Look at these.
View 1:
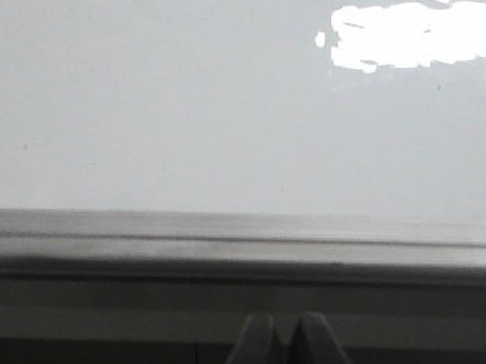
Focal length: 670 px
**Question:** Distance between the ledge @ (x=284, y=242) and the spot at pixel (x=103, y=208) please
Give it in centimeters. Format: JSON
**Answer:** {"answer_cm": 7.0}

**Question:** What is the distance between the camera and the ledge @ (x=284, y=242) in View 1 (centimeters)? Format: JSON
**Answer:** {"answer_cm": 24.7}

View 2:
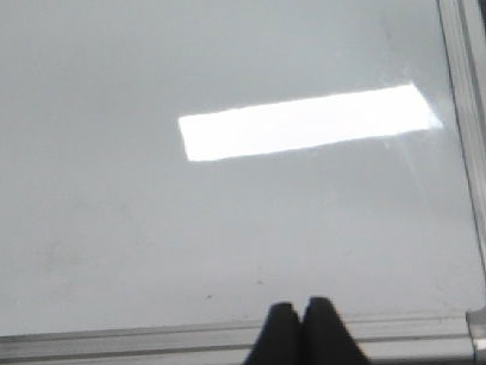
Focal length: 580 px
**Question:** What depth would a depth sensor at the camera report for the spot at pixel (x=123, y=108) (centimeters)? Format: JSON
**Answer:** {"answer_cm": 29.6}

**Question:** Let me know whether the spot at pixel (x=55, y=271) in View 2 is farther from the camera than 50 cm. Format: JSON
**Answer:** {"answer": false}

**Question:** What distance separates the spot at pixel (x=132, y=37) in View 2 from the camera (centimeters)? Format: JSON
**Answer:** {"answer_cm": 30.9}

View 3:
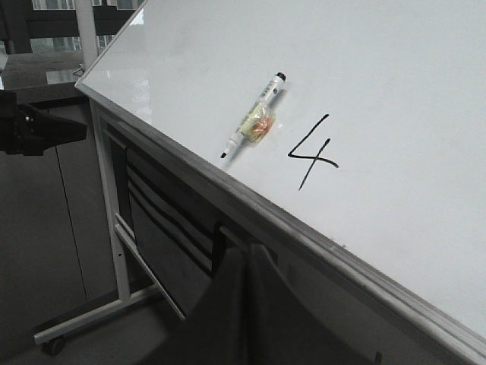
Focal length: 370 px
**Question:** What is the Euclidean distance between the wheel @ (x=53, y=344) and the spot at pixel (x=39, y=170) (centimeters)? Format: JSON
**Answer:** {"answer_cm": 62.4}

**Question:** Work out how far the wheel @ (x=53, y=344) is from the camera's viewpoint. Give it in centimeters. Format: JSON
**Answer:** {"answer_cm": 124.3}

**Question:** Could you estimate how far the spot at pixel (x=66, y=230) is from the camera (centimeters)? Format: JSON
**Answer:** {"answer_cm": 113.5}

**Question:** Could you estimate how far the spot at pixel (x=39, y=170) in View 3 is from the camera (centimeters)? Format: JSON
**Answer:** {"answer_cm": 101.6}

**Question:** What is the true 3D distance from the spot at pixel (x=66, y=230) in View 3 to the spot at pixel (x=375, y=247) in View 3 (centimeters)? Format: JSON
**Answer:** {"answer_cm": 105.2}

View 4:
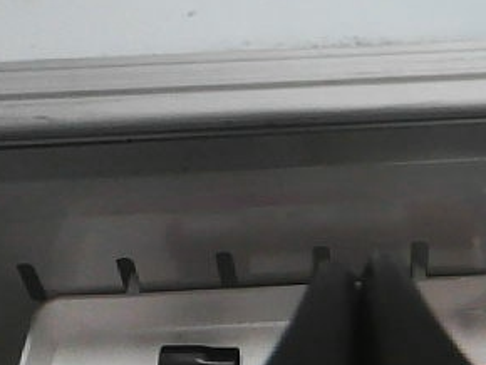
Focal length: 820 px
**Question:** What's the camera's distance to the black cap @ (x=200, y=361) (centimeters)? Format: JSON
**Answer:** {"answer_cm": 35.2}

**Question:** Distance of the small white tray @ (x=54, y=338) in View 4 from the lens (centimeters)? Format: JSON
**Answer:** {"answer_cm": 36.9}

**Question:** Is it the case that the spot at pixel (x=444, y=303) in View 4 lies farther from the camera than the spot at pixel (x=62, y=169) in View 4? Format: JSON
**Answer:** {"answer": true}

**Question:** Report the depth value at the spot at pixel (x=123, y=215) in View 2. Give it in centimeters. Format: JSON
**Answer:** {"answer_cm": 27.5}

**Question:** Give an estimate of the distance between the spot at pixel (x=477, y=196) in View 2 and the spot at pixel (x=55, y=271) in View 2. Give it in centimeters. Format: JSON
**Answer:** {"answer_cm": 19.0}

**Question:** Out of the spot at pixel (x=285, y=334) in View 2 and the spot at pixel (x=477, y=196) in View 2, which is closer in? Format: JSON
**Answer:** {"answer": "spot at pixel (x=285, y=334) in View 2"}

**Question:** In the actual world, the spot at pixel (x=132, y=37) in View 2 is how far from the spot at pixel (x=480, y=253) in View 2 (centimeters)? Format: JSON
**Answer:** {"answer_cm": 20.1}

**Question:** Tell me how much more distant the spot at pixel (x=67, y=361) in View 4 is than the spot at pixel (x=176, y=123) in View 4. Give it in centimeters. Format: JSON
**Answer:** {"answer_cm": 13.9}

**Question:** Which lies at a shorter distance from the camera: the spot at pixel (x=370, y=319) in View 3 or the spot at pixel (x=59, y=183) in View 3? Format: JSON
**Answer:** {"answer": "spot at pixel (x=370, y=319) in View 3"}

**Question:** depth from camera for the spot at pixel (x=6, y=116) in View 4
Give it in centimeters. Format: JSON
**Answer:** {"answer_cm": 23.3}

